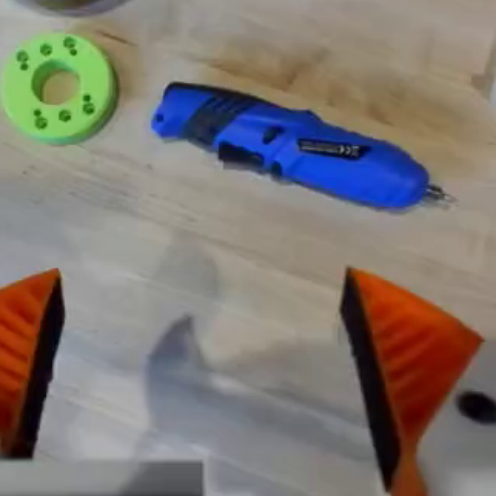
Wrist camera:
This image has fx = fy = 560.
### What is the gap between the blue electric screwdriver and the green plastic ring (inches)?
around 1.4 inches

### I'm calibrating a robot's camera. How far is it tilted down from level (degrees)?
around 81°

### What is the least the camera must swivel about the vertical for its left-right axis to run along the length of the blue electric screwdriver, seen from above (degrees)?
around 22°

